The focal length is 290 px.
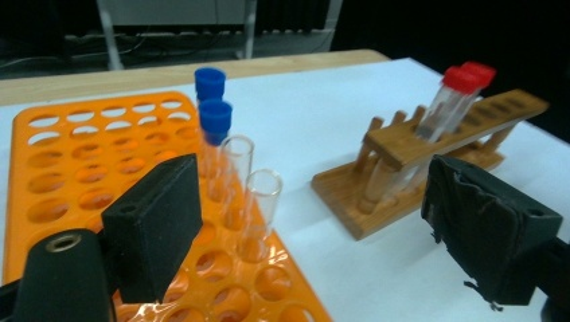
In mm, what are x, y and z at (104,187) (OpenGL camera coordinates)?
(-108, -16, -174)

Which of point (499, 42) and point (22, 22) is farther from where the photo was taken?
point (22, 22)

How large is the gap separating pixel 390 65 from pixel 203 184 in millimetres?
486

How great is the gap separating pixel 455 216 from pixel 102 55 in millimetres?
2035

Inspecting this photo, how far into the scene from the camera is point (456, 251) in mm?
76

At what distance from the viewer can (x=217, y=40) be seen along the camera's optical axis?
2.074m

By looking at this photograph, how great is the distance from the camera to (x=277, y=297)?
14.9cm

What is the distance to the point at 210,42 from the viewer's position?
2040mm

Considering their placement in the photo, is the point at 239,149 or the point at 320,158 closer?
the point at 239,149

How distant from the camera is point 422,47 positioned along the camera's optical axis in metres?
1.133

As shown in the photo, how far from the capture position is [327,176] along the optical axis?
264mm

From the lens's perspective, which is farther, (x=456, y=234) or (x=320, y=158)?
(x=320, y=158)

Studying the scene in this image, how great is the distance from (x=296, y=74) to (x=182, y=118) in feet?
0.825

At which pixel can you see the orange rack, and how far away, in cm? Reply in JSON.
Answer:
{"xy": [81, 167], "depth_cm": 18.3}

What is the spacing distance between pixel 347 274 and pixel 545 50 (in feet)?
3.188

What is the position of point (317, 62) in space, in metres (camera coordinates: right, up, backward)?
(0.064, 0.187, -0.552)

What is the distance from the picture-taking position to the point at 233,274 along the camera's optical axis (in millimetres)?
148

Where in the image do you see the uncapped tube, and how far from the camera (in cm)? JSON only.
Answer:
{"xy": [261, 201], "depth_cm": 11.9}

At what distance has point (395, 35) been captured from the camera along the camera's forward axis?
48.76 inches
